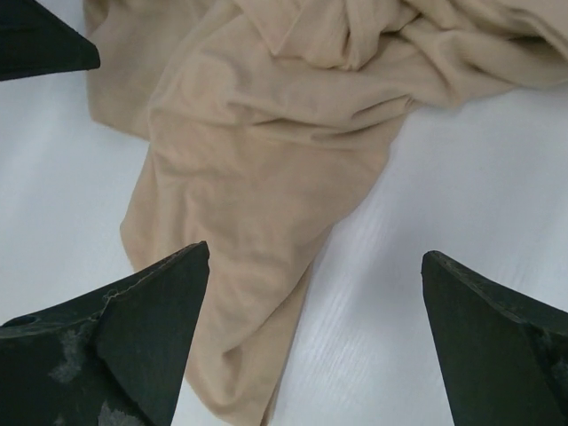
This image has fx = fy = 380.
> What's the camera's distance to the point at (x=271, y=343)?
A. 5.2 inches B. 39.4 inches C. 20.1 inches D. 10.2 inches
D.
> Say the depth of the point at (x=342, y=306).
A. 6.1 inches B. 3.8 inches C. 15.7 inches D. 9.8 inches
D.
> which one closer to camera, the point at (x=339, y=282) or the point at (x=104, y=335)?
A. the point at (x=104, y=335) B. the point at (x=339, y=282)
A.
